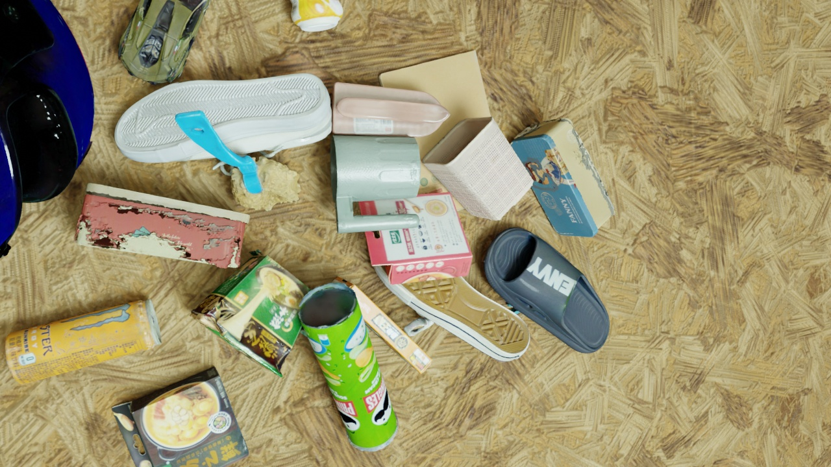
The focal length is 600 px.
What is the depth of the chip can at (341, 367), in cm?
73.0
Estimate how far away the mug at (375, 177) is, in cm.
73.8
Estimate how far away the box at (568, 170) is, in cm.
85.4
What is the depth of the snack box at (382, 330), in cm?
78.0
